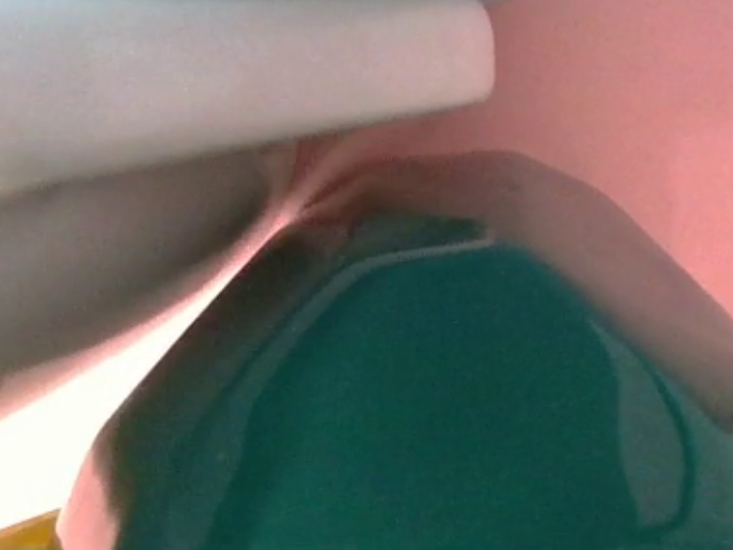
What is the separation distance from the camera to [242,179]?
0.091 meters

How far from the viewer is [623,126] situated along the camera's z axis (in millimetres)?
134

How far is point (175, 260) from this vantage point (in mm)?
86

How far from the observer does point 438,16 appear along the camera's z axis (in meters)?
0.089

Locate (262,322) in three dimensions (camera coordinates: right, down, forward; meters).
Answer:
(-0.011, 0.005, 0.081)

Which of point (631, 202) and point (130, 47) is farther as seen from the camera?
point (631, 202)

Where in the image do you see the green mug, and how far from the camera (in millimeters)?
[451, 461], 60 millimeters

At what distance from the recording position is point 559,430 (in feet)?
0.202

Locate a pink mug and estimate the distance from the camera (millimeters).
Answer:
[182, 74], 65 millimeters

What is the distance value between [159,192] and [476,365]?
3.5 cm

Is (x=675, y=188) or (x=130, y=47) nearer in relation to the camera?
(x=130, y=47)

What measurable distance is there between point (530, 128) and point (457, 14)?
0.162 ft

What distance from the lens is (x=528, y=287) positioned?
7.6 centimetres

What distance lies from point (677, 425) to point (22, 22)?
0.060 meters

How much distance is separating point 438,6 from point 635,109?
6.0 centimetres

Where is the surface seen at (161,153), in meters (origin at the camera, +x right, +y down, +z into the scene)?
(-0.017, -0.010, 0.066)

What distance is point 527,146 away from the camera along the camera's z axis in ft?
0.449

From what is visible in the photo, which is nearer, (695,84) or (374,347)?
(374,347)

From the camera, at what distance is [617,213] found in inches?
5.24
